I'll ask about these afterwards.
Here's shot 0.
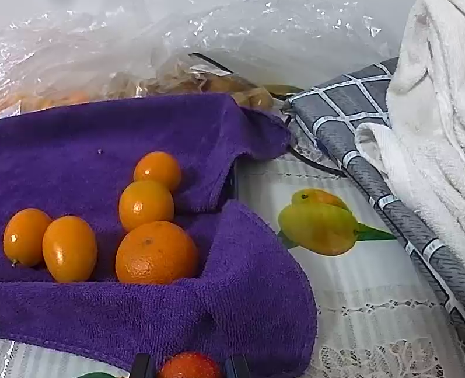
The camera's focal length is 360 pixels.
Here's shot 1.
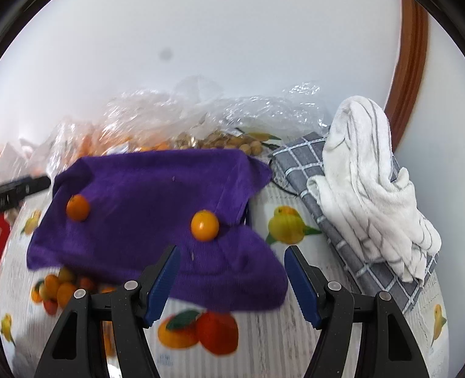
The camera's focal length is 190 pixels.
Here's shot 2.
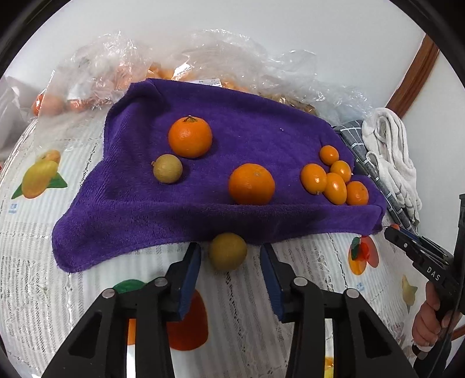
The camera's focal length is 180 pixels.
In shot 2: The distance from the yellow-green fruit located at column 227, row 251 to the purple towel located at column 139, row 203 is 6.2cm.
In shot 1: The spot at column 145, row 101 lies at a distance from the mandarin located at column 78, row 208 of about 22.3cm.
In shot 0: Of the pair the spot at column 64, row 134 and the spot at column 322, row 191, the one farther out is the spot at column 64, row 134.
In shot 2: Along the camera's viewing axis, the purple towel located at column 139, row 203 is 9.4cm out.
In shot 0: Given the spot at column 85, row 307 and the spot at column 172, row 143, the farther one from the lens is the spot at column 172, row 143.
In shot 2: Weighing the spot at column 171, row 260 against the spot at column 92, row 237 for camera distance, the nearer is the spot at column 92, row 237.
